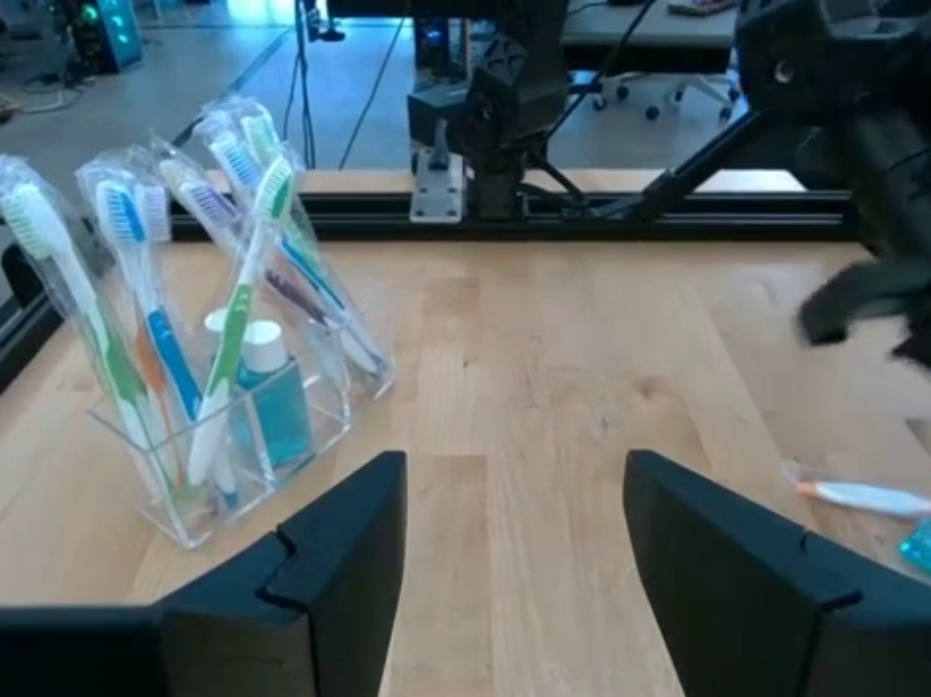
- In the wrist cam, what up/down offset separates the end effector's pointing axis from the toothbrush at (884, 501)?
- Should be 5.8 in down.
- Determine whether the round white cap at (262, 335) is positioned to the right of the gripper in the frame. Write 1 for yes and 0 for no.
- 0
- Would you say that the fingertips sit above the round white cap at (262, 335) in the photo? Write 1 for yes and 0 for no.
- 0.
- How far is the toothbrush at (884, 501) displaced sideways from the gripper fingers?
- Should be 9.5 in to the right.
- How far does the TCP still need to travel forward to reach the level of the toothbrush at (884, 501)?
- The toothbrush at (884, 501) is 8.8 in ahead.
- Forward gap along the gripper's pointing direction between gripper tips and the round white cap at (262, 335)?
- Roughly 9.0 in.
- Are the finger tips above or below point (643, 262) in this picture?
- The finger tips appear below point (643, 262) in the picture.
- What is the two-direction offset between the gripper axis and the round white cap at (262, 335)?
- Go 4.5 in to the left and 1.9 in down.
